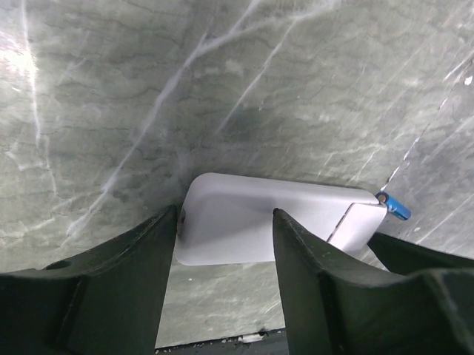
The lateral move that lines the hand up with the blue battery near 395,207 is 12.4cm to the right.
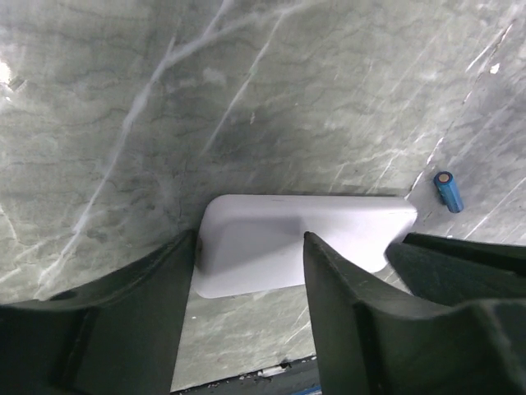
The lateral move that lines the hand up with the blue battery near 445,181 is 12.4cm to the right.
